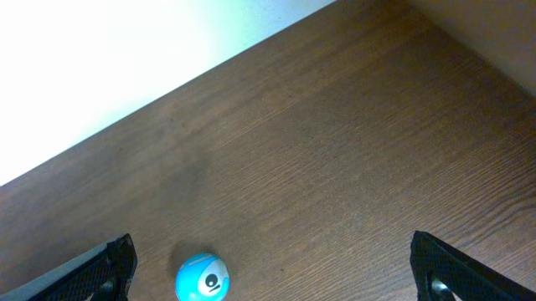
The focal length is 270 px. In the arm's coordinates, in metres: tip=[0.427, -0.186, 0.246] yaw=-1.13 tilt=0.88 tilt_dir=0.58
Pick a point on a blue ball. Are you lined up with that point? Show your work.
Blue ball: at (203, 281)
Where the gripper would land if lowered straight down: (300, 268)
Error right in the picture ≈ -0.098 m
Error up in the picture ≈ -0.015 m
Picture right, in the arm's axes = (cos(yaw), sin(yaw)) = (cos(-1.13), sin(-1.13)) = (0.427, -0.904)
Picture up, in the arm's axes = (-sin(yaw), cos(yaw)) = (0.904, 0.427)
Move = error right × picture right + error up × picture up = -0.098 × (0.427, -0.904) + (-0.015) × (0.904, 0.427) = (-0.055, 0.082) m
Target = tip + move = (0.427, -0.186) + (-0.055, 0.082) = (0.372, -0.104) m
Distance to move = √((-0.055)² + 0.082²) = 0.099 m
Lined up (within 0.02 m)? 0.099 ≥ 0.02, so no
